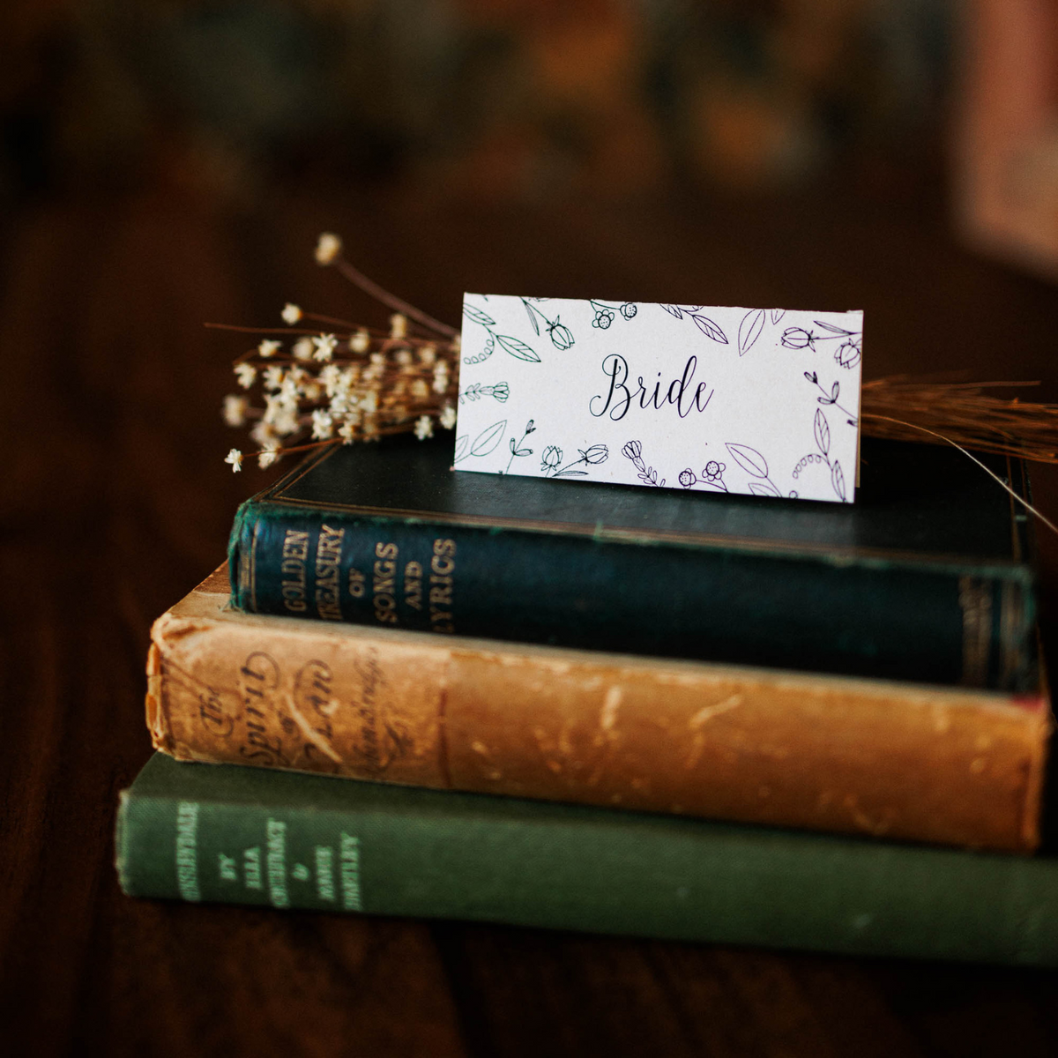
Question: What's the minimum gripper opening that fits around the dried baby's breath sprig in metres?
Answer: 0.052

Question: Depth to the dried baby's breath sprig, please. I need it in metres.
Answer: 0.382

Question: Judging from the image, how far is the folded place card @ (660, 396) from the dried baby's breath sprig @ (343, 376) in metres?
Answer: 0.082

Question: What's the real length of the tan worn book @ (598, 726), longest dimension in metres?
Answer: 0.178

